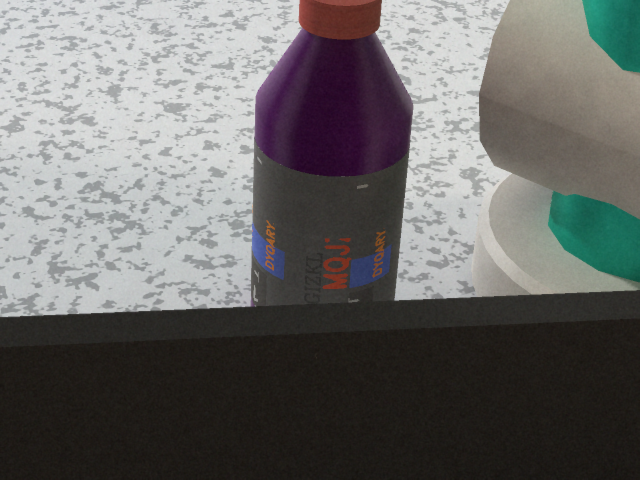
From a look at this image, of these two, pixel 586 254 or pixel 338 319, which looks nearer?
pixel 338 319

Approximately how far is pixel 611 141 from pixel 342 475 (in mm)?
237

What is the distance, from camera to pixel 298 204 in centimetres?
49.3

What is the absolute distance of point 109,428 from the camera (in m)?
0.283

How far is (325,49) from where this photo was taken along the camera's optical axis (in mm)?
473

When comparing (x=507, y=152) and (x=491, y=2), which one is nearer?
(x=507, y=152)

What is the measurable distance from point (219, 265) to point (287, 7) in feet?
0.935

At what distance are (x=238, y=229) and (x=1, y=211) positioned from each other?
4.42 inches

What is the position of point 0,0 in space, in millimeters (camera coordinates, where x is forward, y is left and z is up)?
(812, 198, 149)

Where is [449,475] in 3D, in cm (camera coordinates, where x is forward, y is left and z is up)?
(30.5, -3.0, -5.5)

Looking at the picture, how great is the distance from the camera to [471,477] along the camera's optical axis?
30.7 centimetres

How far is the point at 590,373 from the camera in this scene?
293 millimetres

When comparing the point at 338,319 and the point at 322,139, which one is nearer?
the point at 338,319

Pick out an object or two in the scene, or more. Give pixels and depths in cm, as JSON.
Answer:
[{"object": "bottle", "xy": [330, 163], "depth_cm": 48.0}]

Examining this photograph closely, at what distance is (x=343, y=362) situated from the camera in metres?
0.282

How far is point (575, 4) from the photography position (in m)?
0.499

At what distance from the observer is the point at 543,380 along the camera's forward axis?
0.292 meters

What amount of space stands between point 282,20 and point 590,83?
348 millimetres
